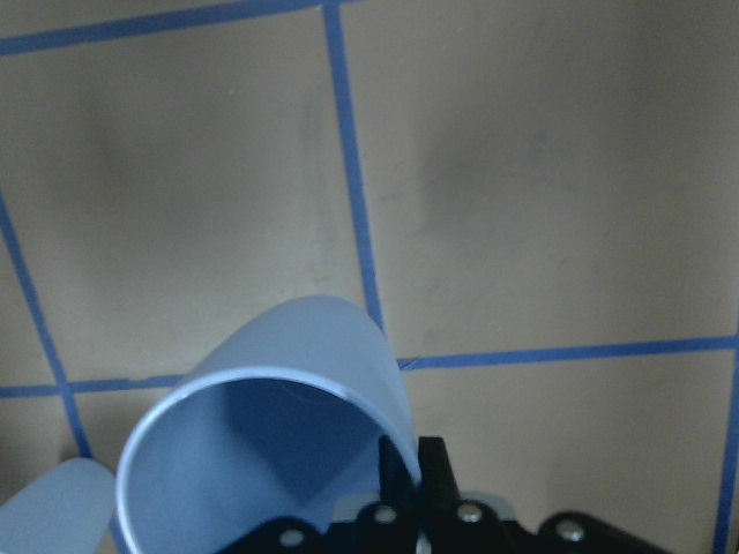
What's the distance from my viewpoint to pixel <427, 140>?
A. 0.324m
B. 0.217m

A.

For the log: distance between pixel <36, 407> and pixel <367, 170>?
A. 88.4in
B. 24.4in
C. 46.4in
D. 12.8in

D.

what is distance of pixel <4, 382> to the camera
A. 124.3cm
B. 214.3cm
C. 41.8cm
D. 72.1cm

C.

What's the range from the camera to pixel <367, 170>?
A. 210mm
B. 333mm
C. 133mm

B.

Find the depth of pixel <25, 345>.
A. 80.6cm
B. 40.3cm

B.

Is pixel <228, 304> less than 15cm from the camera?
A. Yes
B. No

B.

